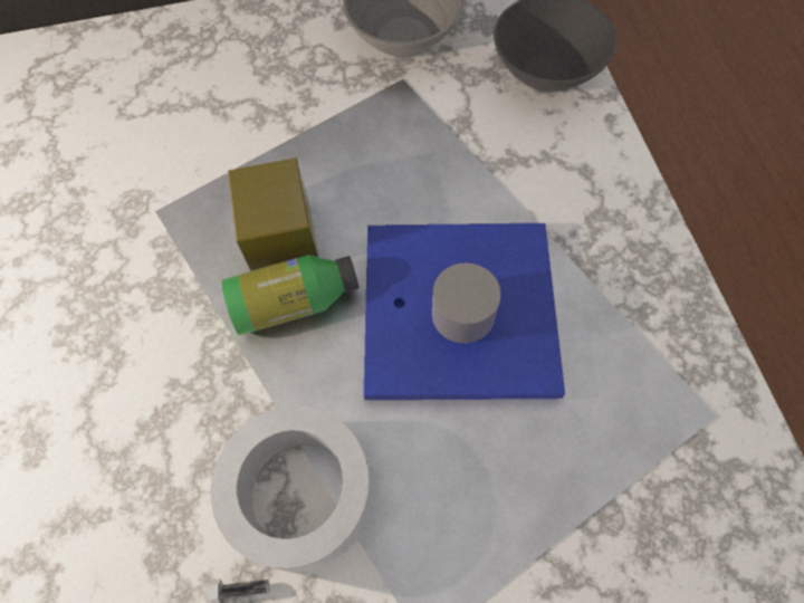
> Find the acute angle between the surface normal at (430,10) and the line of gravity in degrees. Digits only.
50
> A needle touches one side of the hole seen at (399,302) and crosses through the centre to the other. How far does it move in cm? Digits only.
1
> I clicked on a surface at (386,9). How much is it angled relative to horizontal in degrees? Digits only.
49
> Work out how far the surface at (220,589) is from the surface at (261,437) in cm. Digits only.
11
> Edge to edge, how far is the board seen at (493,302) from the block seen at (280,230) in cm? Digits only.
4
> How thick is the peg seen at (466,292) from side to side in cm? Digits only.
5
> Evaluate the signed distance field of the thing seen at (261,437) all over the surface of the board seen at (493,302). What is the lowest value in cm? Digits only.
3
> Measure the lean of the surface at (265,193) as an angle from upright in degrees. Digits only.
90
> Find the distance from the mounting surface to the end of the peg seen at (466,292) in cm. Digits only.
4
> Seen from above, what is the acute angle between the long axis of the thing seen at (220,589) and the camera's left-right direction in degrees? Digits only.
6
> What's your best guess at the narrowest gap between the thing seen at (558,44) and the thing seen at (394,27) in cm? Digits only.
4
